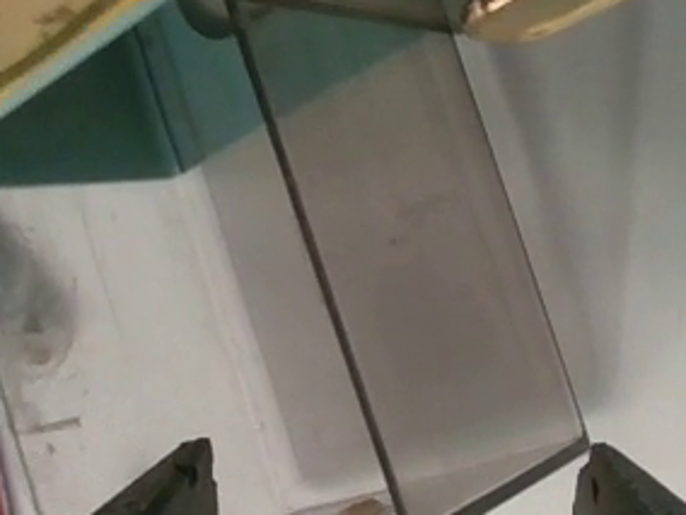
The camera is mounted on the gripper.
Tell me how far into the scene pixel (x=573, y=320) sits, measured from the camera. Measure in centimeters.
It's about 19.1 cm away.

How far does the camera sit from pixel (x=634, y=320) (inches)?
About 7.3 in from the camera.

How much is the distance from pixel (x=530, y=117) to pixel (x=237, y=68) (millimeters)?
Somewhere around 68 mm.

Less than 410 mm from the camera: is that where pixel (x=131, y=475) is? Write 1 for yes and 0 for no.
1

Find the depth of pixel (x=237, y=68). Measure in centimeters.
The camera is 22.8 cm from pixel (x=237, y=68).

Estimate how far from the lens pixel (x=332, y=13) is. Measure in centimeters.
Estimated at 16.1 cm.

